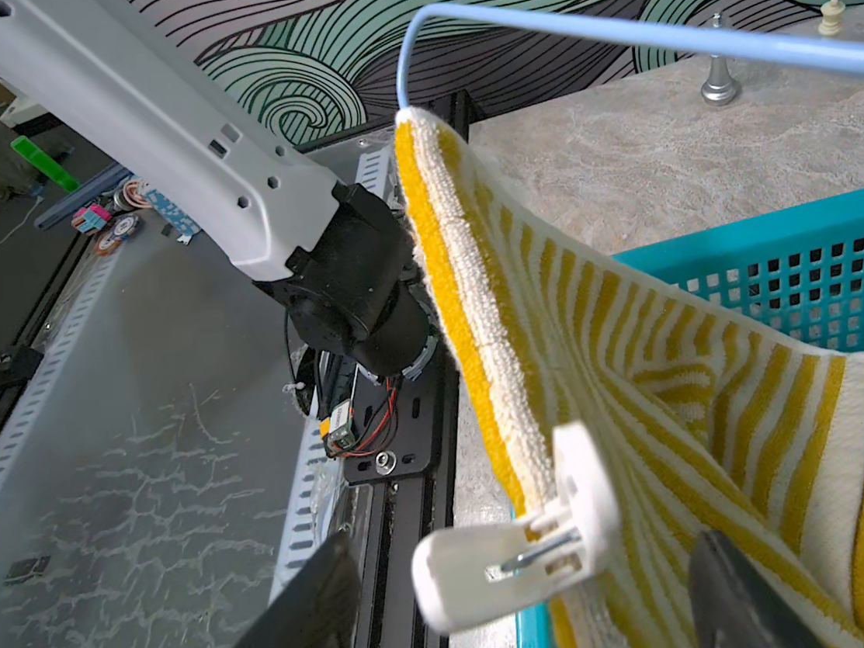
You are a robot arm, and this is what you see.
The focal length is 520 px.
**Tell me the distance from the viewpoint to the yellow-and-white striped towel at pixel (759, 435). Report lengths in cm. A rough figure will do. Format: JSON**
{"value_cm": 24}

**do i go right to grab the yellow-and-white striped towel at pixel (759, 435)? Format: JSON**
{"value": true}

